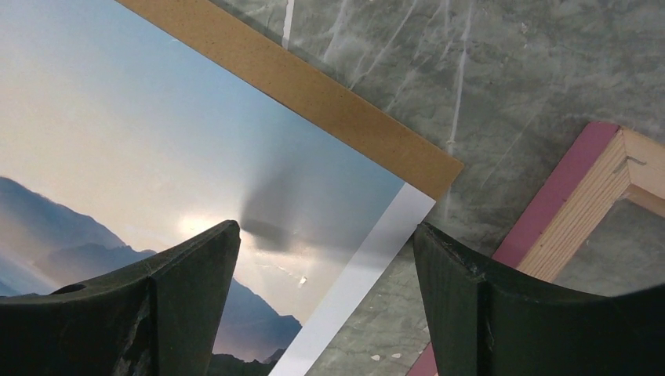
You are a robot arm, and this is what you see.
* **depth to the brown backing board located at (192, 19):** 14 centimetres.
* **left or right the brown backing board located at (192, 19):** Left.
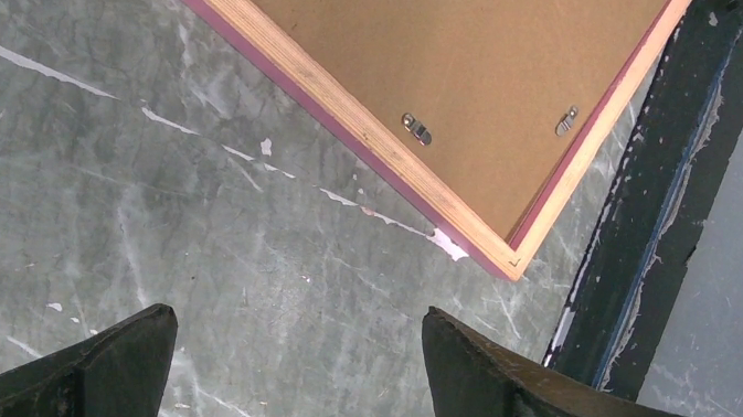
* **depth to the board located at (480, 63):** 28 centimetres.
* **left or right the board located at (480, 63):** Right.
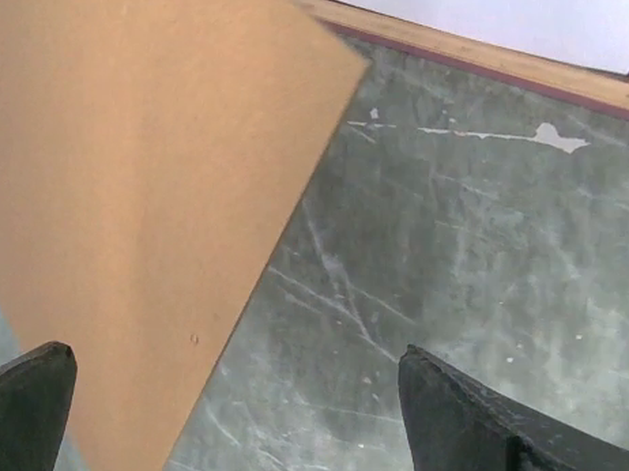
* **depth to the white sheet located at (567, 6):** 38 centimetres.
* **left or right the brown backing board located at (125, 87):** Left.
